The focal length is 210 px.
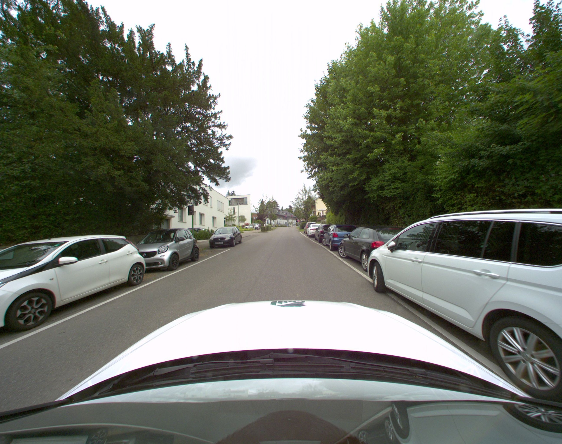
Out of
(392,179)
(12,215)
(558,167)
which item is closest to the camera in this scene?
(558,167)

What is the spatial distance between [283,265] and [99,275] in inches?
199

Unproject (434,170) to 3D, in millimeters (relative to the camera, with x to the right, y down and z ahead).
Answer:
(6025, -2004, 8494)

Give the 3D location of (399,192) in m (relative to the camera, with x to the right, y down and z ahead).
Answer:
(5.73, -1.37, 10.50)

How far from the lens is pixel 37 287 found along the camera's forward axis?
366cm

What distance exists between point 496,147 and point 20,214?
14308 millimetres

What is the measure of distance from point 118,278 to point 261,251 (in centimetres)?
666

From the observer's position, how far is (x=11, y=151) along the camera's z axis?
691 centimetres

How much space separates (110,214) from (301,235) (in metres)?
18.3

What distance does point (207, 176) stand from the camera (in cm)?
1282

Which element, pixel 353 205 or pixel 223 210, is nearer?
pixel 353 205

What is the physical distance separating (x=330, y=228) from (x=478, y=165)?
7182mm

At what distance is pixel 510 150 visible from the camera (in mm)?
4775

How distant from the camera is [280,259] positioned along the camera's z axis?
8.61 metres

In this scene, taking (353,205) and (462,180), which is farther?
(353,205)

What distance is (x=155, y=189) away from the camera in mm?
10118

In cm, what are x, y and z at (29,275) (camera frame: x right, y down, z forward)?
(-420, 89, 346)

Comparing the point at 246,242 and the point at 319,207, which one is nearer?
the point at 246,242

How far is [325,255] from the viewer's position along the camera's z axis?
31.2ft

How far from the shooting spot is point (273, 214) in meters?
65.9

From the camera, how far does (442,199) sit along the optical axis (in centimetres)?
801

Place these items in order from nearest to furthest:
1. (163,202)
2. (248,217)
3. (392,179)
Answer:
(392,179) < (163,202) < (248,217)

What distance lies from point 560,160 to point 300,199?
3688 centimetres
